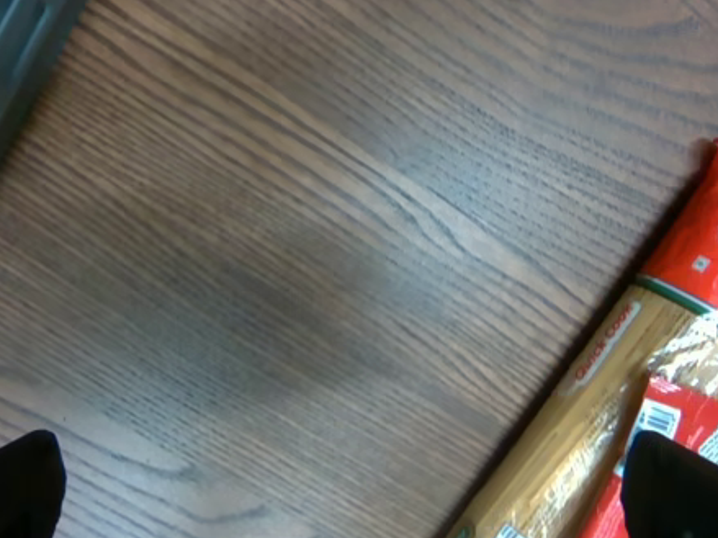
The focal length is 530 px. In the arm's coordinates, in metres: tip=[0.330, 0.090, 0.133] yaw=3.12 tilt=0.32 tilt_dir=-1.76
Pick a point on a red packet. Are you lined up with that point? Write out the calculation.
Red packet: pixel (681, 412)
Spot straight below the gripper: (315, 305)
Error right in the picture ≈ 0.143 m
Error up in the picture ≈ -0.034 m
Picture right, in the arm's axes = (cos(yaw), sin(yaw)) = (cos(3.12), sin(3.12)) = (-1.000, 0.022)
Picture up, in the arm's axes = (-sin(yaw), cos(yaw)) = (-0.022, -1.000)
Move = error right × picture right + error up × picture up = 0.143 × (-1.000, 0.022) + (-0.034) × (-0.022, -1.000) = (-0.142, 0.037) m
Goal = tip + move = (0.330, 0.090) + (-0.142, 0.037) = (0.188, 0.127) m
Length of the move = √((-0.142)² + 0.037²) = 0.147 m
Lined up (within 0.02 m)? 0.147 ≥ 0.02, so no
